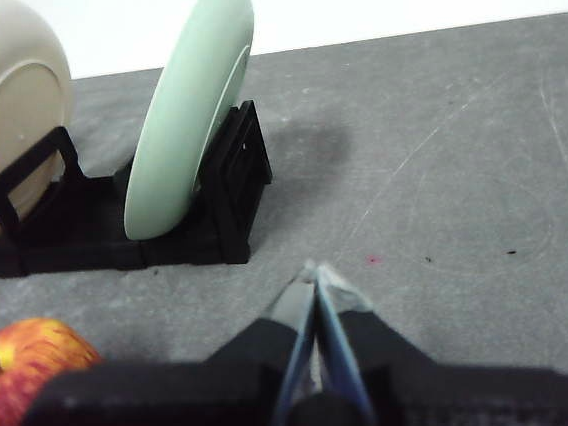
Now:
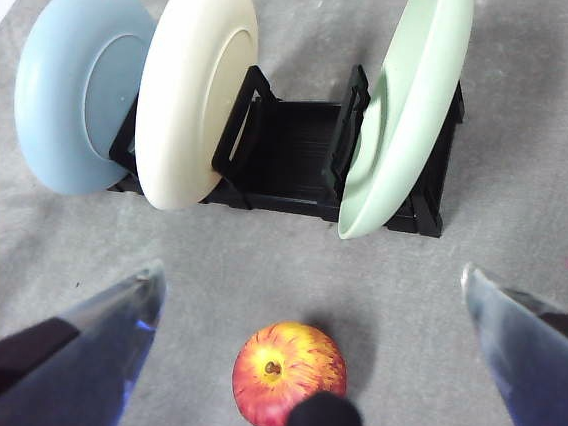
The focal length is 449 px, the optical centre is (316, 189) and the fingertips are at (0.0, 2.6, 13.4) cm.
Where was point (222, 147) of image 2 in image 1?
[1, 180]
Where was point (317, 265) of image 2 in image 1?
[99, 313]
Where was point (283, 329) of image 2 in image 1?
[22, 322]
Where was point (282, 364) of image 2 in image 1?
[11, 354]
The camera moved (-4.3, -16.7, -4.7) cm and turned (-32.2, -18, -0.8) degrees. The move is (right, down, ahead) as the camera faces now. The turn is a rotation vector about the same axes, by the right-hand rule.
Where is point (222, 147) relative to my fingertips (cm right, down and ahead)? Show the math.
In image 1: (1, 180)
Lens distortion: small
With the camera's turn undone = (1, 180) rotated by (32.2, 18, 0.8) degrees = (147, -86)
Shift in y = -86 - 147 = -233 px
Pixels from centre = -86 - 189 = -275 px
Depth = (focal length * move down - pixels from centre * move ahead) / shift = (449 * (-16.7) - (-275) * (-4.7)) / (-233) = (-7498.3 - 1292.5) / (-233) = -8790.8 / (-233) = 37.7 cm
Right of the camera = (x - centre x) * depth / focal length = (222 - 316) * 37.7 / 449 = -7.9 cm
Down from the camera = (y - centre y) * depth / focal length = (147 - 189) * 37.7 / 449 = -3.5 cm
Offset = (right, down, depth) - fingertips = (-7.9, -3.5, 37.7) - (0.0, 2.6, 13.4) = (-7.9, -6.1, 24.3) cm
Would the fingertips close on that exact spot? no
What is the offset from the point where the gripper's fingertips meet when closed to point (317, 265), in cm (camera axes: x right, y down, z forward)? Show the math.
In image 1: (99, 313)
Lens distortion: small
With the camera's turn undone = (99, 313) rotated by (32.2, 18, 0.8) degrees = (257, 50)
Shift in y = 50 - 265 = -215 px
Pixels from centre = 50 - 189 = -139 px
Depth = (focal length * move down - pixels from centre * move ahead) / shift = (449 * (-16.7) - (-139) * (-4.7)) / (-215) = (-7498.3 - 653.3) / (-215) = -8151.6 / (-215) = 37.9 cm
Right of the camera = (x - centre x) * depth / focal length = (317 - 316) * 37.9 / 449 = 0.1 cm
Down from the camera = (y - centre y) * depth / focal length = (265 - 189) * 37.9 / 449 = 6.4 cm
Offset = (right, down, depth) - fingertips = (0.1, 6.4, 37.9) - (0.0, 2.6, 13.4) = (0.1, 3.8, 24.5) cm
Would the fingertips close on that exact spot? no
